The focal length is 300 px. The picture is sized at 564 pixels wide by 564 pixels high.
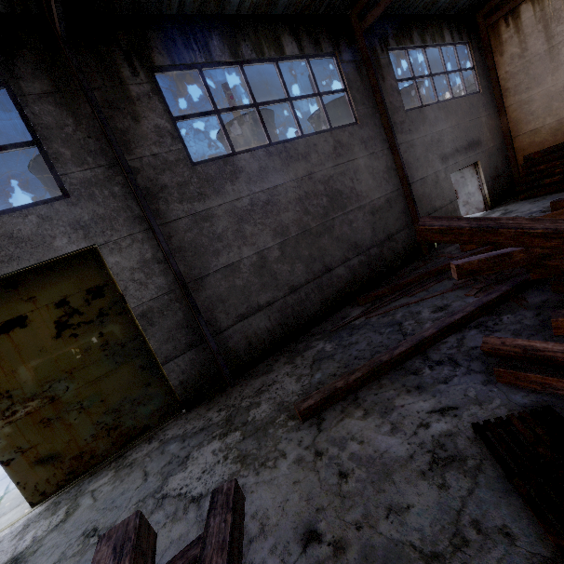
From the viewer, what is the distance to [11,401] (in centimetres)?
518

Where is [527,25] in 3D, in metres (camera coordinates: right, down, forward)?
(9.77, -10.19, 11.92)

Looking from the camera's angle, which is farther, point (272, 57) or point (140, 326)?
point (272, 57)

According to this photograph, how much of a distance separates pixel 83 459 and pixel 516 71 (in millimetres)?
19756

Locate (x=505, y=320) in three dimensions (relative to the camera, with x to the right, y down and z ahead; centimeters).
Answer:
(380, 66, 499)

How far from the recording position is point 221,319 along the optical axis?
22.4ft

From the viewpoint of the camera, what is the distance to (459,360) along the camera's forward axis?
14.8 ft

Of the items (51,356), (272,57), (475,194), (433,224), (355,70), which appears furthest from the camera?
(475,194)

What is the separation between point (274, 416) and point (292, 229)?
15.3 feet

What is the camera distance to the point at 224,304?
271 inches

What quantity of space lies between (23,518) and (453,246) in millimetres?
12681

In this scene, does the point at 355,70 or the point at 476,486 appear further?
the point at 355,70

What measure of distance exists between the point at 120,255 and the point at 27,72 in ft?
11.2

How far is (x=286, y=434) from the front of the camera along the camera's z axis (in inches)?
176

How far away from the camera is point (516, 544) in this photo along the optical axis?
223 centimetres

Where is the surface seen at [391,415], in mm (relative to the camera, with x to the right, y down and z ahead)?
(1487, 1815, 3989)

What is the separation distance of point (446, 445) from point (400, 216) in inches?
322

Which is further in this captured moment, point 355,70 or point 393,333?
point 355,70

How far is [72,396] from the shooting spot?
5.59m

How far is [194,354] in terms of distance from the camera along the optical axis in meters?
6.51

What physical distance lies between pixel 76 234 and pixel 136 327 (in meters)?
2.05

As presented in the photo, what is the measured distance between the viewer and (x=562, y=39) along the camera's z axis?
11.3m

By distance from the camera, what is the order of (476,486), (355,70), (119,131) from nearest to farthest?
(476,486) → (119,131) → (355,70)
